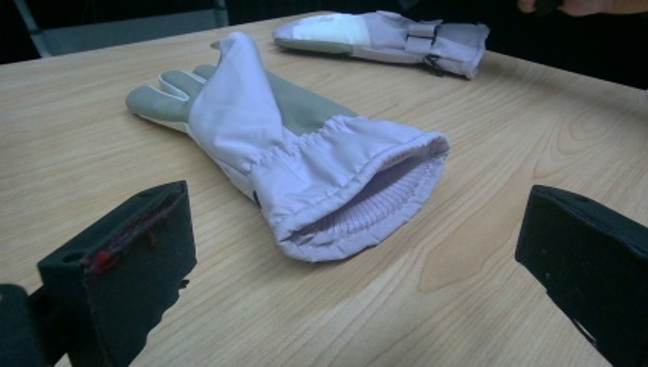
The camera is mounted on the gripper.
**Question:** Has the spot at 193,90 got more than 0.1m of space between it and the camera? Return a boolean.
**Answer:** True

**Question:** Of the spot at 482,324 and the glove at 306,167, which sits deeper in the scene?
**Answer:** glove at 306,167

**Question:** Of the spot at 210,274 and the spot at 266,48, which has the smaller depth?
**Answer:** spot at 210,274

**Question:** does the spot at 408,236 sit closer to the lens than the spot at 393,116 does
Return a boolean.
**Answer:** True

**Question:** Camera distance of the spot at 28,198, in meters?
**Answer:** 0.191

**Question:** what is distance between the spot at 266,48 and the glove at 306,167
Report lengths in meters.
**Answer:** 0.312

